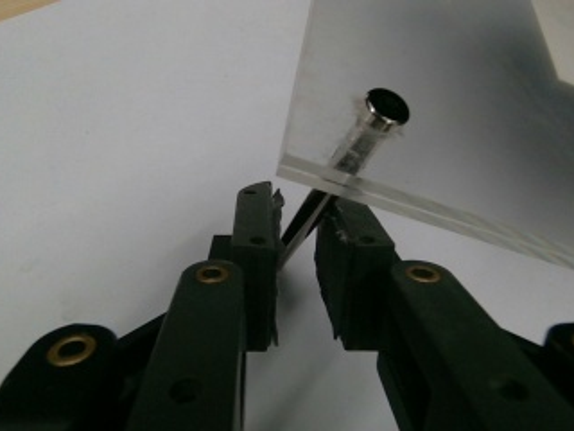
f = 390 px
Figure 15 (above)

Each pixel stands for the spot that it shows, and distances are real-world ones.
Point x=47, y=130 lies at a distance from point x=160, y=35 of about 74 mm.
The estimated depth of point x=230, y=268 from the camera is 74 mm.
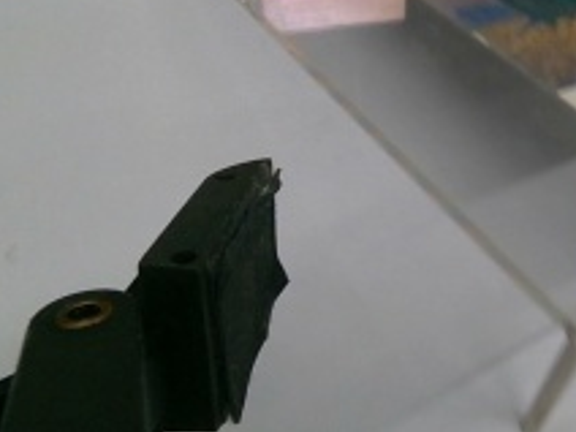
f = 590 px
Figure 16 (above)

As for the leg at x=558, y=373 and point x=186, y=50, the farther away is point x=186, y=50.
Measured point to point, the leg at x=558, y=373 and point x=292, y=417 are 84 mm apart.
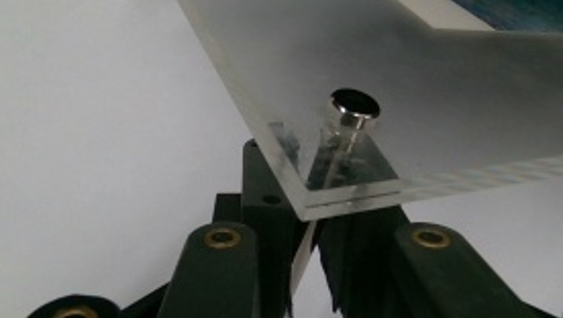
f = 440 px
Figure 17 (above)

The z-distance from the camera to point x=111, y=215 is 160 mm.
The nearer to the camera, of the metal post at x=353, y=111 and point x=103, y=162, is the metal post at x=353, y=111.
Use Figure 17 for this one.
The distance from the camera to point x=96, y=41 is 224 mm.
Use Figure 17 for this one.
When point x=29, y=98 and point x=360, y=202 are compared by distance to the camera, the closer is point x=360, y=202.
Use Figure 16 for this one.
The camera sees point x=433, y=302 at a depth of 193 mm.
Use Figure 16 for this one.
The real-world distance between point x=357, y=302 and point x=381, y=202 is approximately 44 mm.
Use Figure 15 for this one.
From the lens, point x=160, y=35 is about 184 mm away.
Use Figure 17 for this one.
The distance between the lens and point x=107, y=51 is 220 mm.
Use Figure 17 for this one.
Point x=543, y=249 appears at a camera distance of 170 mm.
